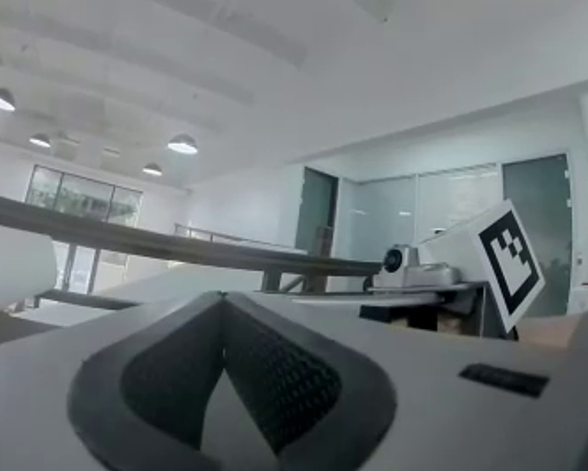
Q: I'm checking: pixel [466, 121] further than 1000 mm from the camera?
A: yes
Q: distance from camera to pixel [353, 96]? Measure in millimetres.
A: 2902 mm
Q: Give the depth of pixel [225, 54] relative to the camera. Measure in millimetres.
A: 2992 mm
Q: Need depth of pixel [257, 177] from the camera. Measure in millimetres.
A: 4400 mm
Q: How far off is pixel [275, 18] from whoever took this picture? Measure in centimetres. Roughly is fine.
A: 245 cm
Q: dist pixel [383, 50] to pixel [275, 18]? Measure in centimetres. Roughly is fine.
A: 130 cm
